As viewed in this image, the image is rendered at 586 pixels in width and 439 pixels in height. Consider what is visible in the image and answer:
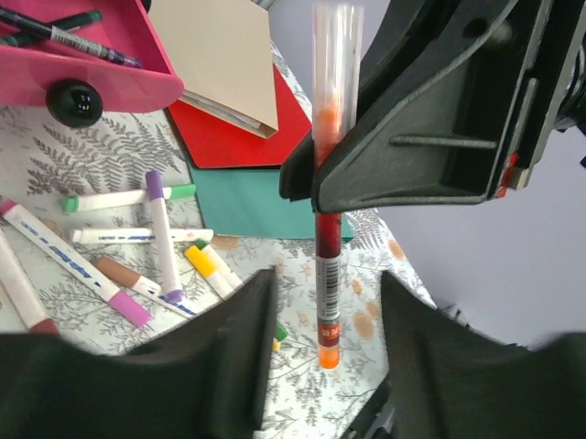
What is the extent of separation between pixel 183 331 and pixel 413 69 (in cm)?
10.7

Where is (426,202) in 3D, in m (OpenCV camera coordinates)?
(0.051, -0.006, 0.145)

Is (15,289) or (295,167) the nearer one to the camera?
(295,167)

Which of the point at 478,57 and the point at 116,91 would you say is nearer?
the point at 478,57

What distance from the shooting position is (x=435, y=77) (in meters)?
0.12

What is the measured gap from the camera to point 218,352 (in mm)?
86

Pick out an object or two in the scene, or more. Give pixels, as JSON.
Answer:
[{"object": "clear plastic cap", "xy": [337, 64]}]

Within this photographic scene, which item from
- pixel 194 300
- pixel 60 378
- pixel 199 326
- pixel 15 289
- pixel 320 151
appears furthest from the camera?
pixel 194 300

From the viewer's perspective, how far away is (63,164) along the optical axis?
332 millimetres

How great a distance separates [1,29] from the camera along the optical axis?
0.27 metres

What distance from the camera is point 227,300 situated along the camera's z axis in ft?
0.36

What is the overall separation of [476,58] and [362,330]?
400mm

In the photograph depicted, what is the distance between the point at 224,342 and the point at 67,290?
238mm

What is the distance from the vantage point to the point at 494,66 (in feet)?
0.45

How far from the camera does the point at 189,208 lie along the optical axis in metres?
0.40

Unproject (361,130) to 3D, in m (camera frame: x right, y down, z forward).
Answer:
(0.022, -0.029, 0.125)

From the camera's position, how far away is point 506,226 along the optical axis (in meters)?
0.66

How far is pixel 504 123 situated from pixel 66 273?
288 mm
